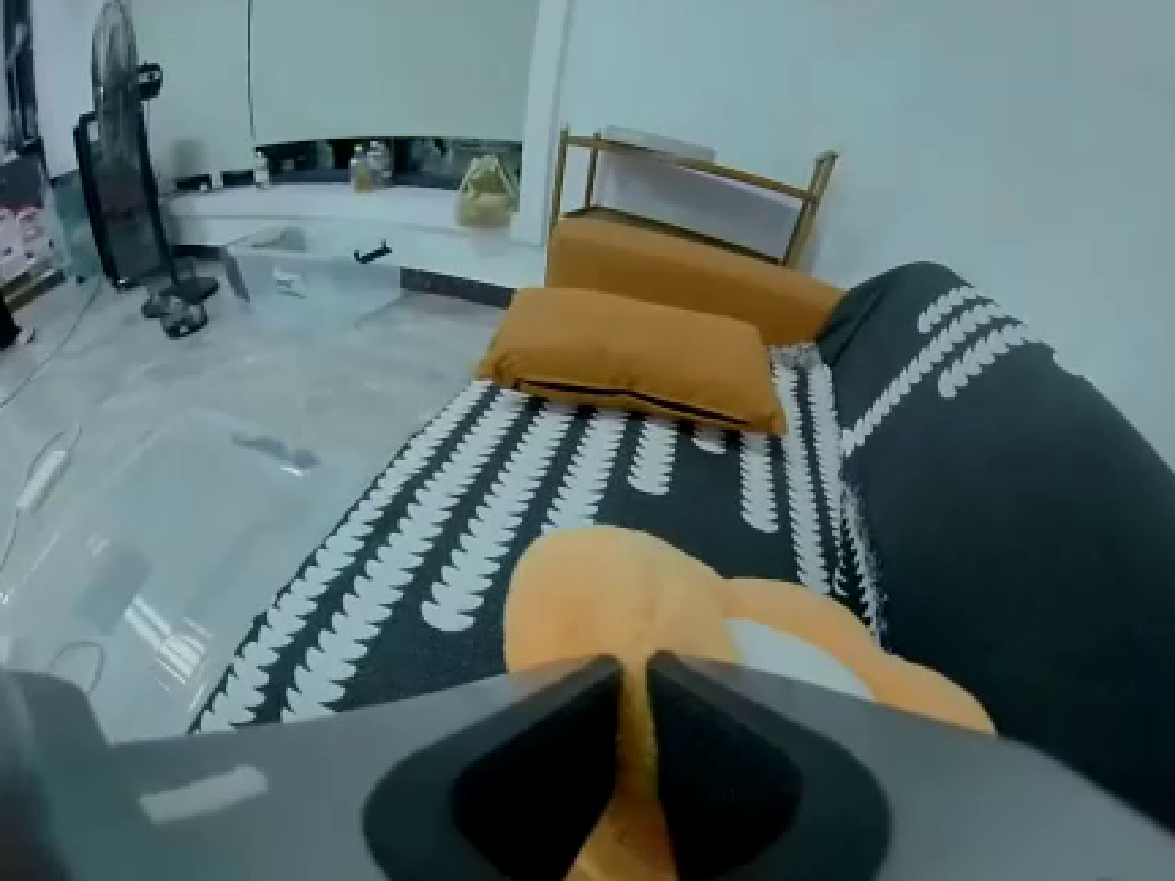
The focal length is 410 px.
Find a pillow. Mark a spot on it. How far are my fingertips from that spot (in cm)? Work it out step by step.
Where the fingertips would meet: pixel (605, 643), depth ≈ 10.7 cm
Pillow: pixel (572, 346), depth ≈ 44.9 cm
Forward = object depth - fingertip depth = 44.9 - 10.7 = 34.2 cm
Right of the fingertips ≈ -5.9 cm
Down from the fingertips ≈ -16.9 cm
Straight-line distance = sqrt(forward^2 + right^2 + down^2) = sqrt(34.2^2 + (-5.9)^2 + (-16.9)^2) = 38.6 cm
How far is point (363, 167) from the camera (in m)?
1.379
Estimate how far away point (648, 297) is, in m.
0.717
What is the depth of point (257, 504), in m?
0.704
